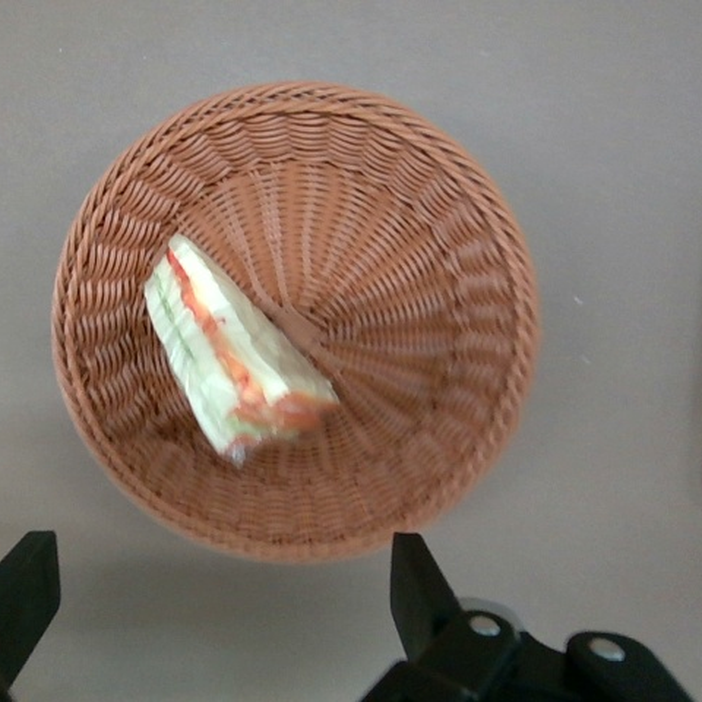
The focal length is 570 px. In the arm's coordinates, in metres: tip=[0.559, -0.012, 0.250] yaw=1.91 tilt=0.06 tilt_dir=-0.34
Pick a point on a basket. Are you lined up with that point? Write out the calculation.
Basket: pixel (353, 220)
Where the gripper would land: (254, 413)
Error right in the image ≈ 0.057 m
Error up in the image ≈ 0.095 m
Image right, in the arm's axes = (cos(yaw), sin(yaw)) = (cos(1.91), sin(1.91)) = (-0.333, 0.943)
Image up, in the arm's axes = (-sin(yaw), cos(yaw)) = (-0.943, -0.333)
Move = error right × image right + error up × image up = 0.057 × (-0.333, 0.943) + 0.095 × (-0.943, -0.333) = (-0.109, 0.022) m
Goal = tip + move = (0.559, -0.012) + (-0.109, 0.022) = (0.450, 0.010) m
Distance to move = √((-0.109)² + 0.022²) = 0.111 m
Lined up (within 0.02 m)? 0.111 ≥ 0.02, so no
